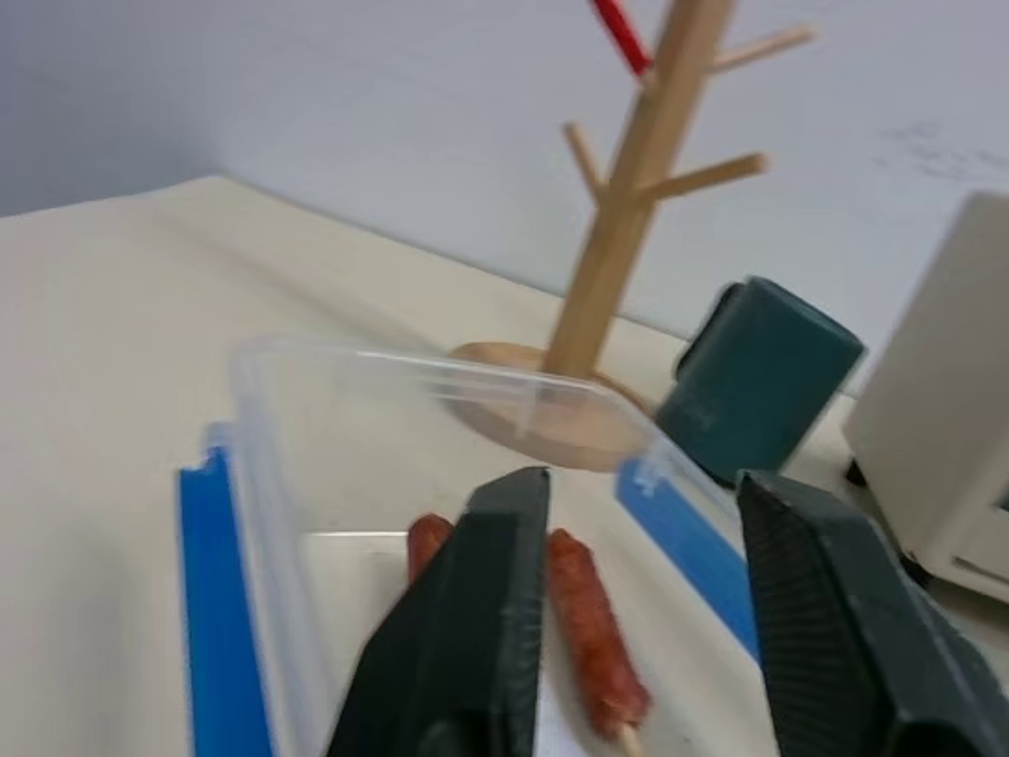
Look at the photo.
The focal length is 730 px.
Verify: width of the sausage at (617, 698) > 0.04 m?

No.

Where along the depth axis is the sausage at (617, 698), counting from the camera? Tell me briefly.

The depth of the sausage at (617, 698) is 0.208 m.

